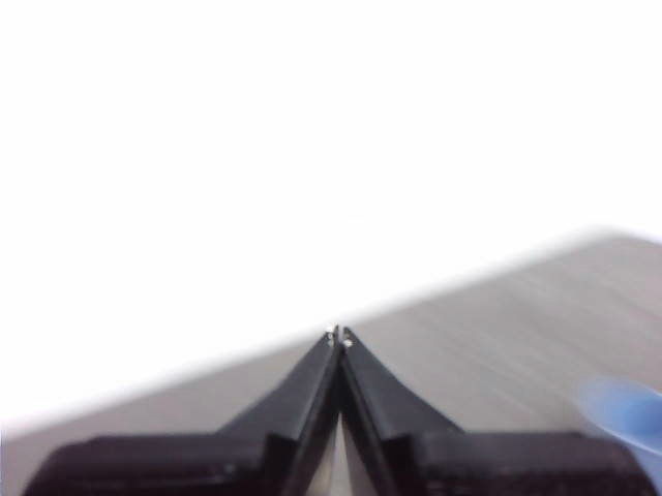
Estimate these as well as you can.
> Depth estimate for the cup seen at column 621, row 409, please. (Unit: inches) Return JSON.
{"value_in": 18.7}
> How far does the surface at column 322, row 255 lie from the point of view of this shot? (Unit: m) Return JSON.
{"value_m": 0.830}
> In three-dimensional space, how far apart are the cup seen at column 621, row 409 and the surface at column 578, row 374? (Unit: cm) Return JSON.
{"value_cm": 19.2}
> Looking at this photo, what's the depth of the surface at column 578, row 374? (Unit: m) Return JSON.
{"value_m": 0.660}
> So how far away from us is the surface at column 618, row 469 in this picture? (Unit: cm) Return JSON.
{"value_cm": 5.2}
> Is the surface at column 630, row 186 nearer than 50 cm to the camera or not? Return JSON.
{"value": false}
